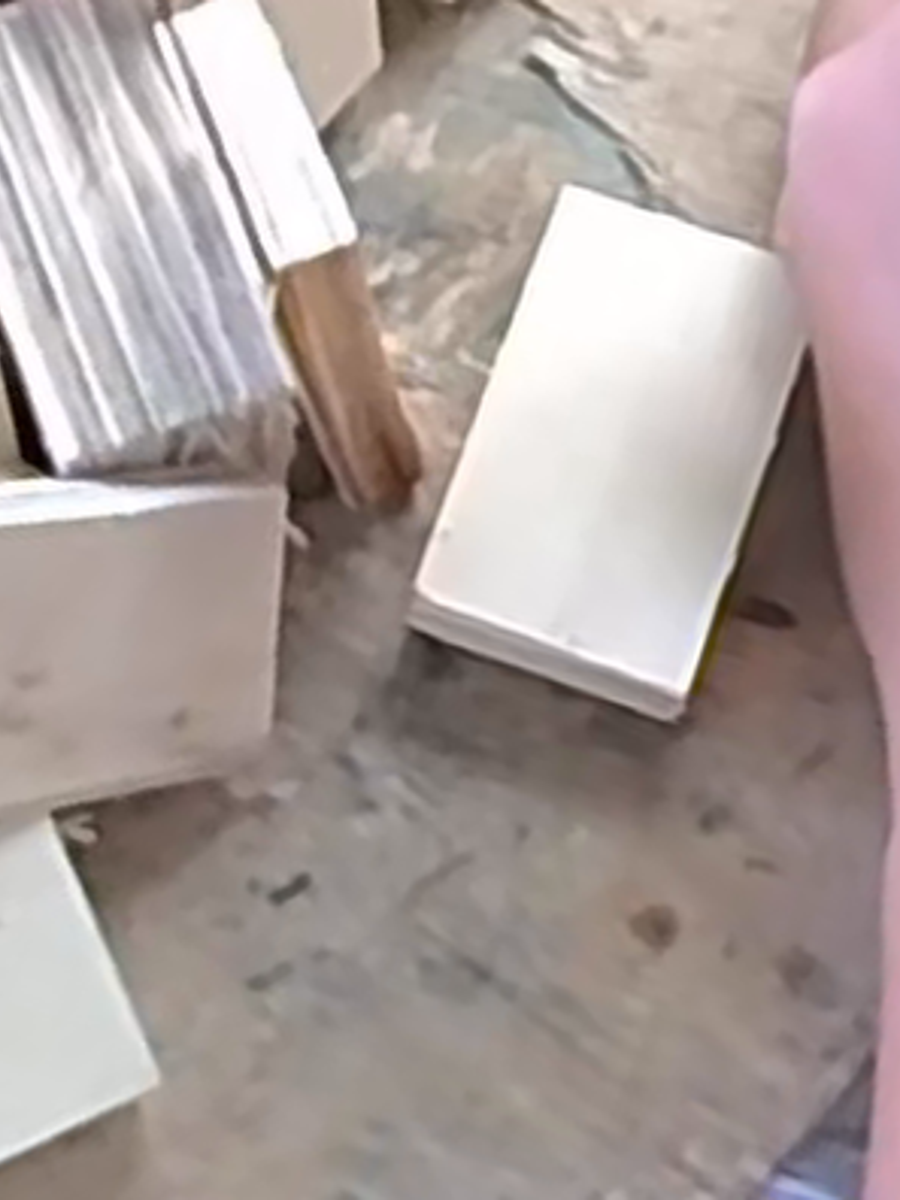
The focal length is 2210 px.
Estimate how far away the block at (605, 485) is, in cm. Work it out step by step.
Opposite edges: (699, 227), (537, 676)
Actual span ~ 7.0 cm
Span in pixels = sqrt((699 - 537)**2 + (676 - 227)**2) = 477 px
Depth = focal length * actual span / span in pixels = 2210 * 7.0 / 477 = 32.4 cm
